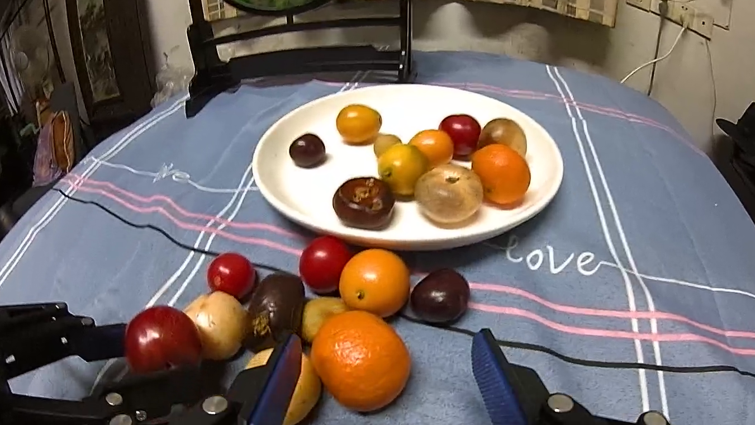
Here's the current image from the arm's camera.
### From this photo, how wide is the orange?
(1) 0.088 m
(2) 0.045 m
2

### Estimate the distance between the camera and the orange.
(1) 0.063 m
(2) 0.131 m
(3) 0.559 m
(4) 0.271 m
2

